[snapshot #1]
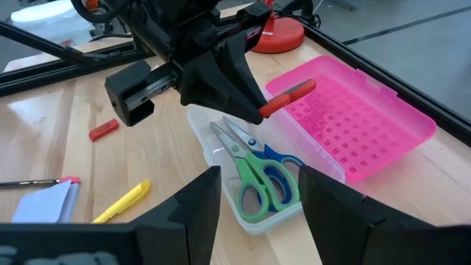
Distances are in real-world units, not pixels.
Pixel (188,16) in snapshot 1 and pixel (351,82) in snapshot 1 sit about 29.5 centimeters from each other.
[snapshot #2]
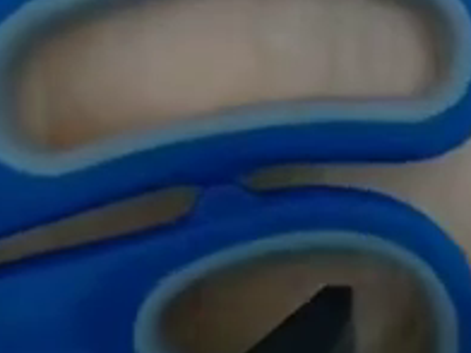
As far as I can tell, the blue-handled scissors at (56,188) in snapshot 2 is 10.0 centimeters from the camera.
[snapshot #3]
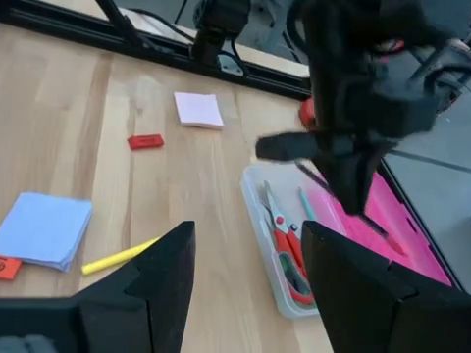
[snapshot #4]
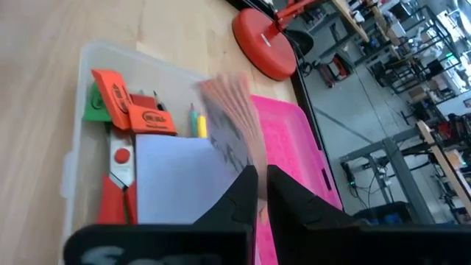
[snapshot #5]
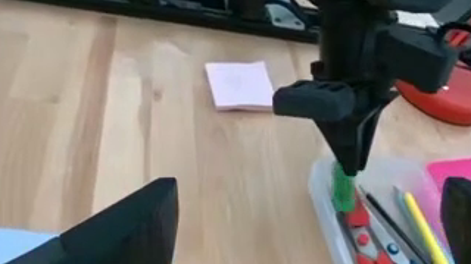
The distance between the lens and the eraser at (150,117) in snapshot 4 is 19.1 centimeters.
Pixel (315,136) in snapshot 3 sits 28.1 centimeters from the camera.
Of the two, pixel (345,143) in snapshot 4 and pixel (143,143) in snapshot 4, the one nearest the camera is pixel (143,143) in snapshot 4.
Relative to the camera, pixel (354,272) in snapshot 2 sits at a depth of 10.7 centimeters.
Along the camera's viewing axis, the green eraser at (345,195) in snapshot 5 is 44.3 centimeters out.
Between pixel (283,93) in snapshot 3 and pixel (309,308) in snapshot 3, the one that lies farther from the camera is pixel (283,93) in snapshot 3.
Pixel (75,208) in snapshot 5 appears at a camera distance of 40.8 centimeters.
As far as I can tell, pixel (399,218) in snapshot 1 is 6.0 centimeters from the camera.
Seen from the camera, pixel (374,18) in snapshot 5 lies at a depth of 35.7 centimeters.
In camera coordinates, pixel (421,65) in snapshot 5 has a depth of 34.4 centimeters.
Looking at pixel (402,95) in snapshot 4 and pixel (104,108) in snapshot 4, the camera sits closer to pixel (104,108) in snapshot 4.
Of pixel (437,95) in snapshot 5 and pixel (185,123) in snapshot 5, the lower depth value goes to pixel (185,123) in snapshot 5.
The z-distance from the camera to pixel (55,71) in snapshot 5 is 52.1 centimeters.
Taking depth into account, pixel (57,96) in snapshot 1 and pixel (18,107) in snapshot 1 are 7.3 centimeters apart.
